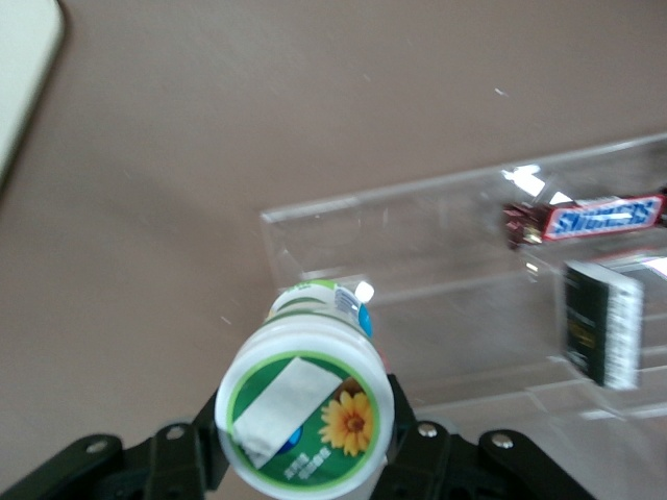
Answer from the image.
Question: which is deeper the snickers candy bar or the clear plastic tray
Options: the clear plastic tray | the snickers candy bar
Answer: the clear plastic tray

